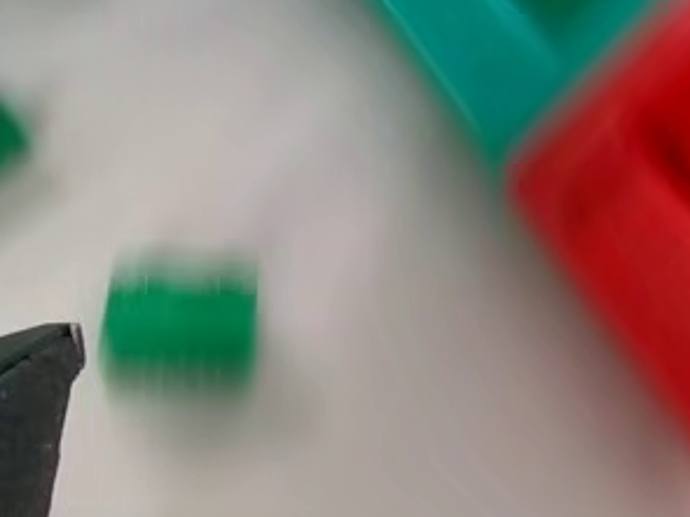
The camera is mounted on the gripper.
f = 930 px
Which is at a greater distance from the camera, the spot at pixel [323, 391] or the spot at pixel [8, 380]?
spot at pixel [323, 391]
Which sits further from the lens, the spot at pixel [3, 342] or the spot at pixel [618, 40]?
spot at pixel [618, 40]
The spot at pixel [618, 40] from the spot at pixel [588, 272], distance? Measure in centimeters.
4.6
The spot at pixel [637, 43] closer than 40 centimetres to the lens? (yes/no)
yes
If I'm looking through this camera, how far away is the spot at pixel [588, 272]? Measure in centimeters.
18.9
